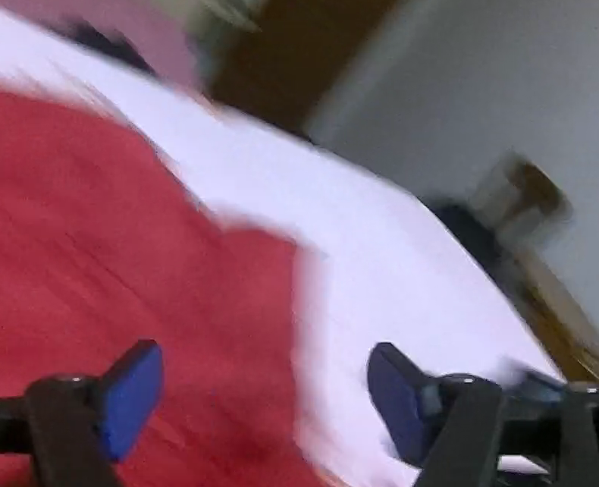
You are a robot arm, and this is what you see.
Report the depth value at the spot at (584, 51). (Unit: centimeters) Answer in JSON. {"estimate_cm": 239.5}
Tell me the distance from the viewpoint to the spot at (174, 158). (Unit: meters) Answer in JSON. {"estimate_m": 0.612}
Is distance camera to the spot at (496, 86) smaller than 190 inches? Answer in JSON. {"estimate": true}
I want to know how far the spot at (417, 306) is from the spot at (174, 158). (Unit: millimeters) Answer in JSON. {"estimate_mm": 358}
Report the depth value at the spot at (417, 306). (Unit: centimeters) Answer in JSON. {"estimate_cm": 73.4}
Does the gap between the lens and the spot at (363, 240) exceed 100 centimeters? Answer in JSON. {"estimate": false}
